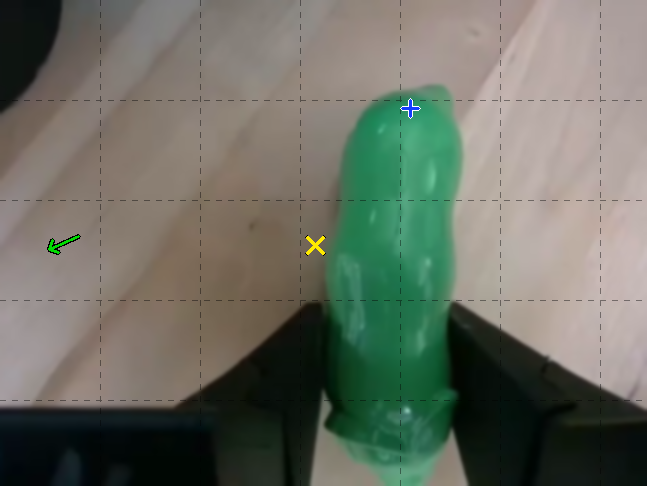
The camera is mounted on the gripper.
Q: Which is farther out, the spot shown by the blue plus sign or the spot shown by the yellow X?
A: the spot shown by the yellow X
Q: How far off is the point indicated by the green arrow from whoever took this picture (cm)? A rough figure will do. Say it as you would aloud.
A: ten centimetres
